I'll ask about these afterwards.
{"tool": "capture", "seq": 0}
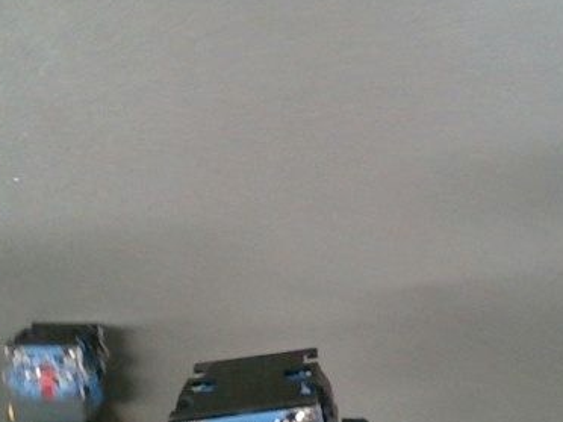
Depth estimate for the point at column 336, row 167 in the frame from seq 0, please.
0.262 m.
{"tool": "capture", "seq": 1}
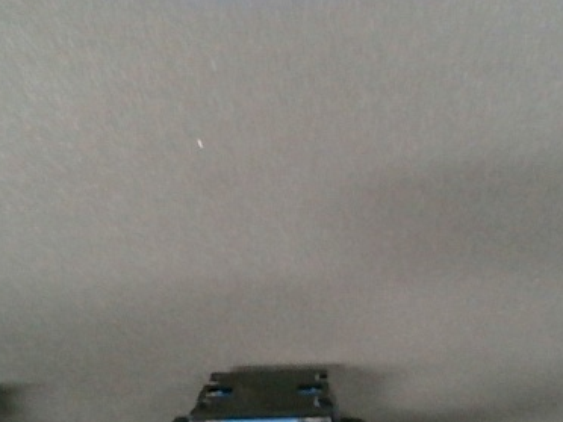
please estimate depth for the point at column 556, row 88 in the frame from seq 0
0.254 m.
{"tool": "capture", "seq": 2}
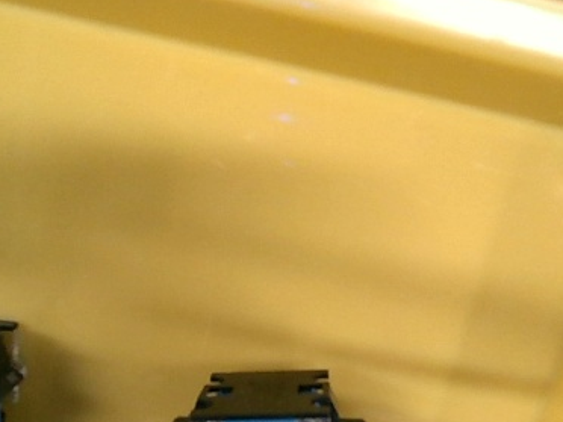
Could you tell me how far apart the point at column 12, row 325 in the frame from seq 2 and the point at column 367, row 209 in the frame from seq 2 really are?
0.103 m.
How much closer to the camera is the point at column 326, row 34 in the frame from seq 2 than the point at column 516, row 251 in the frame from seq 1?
0.026 m.
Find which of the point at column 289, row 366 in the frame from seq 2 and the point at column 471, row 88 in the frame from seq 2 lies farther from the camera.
The point at column 289, row 366 in the frame from seq 2.
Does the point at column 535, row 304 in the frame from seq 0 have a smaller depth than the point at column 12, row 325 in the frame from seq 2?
No.
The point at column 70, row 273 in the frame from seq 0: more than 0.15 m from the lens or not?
Yes.
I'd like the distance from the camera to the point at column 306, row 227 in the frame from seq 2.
0.158 m.
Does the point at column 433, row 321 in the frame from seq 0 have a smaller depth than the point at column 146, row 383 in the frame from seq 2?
No.
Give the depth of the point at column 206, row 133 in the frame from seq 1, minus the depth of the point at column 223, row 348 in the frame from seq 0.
-0.121 m.
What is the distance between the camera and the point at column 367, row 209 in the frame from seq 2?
0.157 m.
